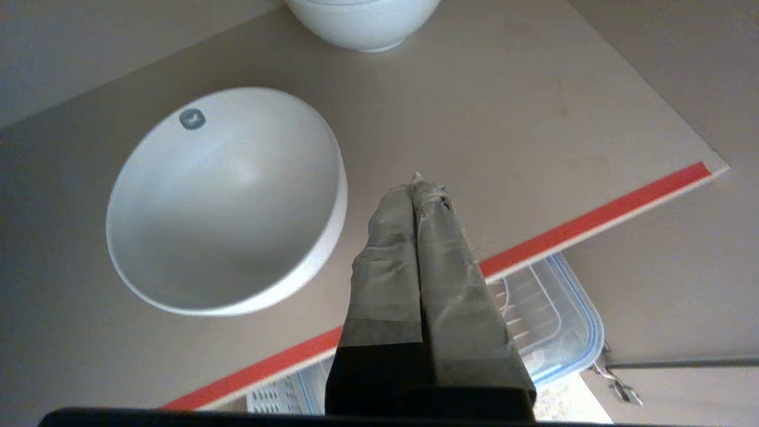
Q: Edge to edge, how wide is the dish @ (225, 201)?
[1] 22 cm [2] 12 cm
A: 2
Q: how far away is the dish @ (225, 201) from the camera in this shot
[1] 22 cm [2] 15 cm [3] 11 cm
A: 1
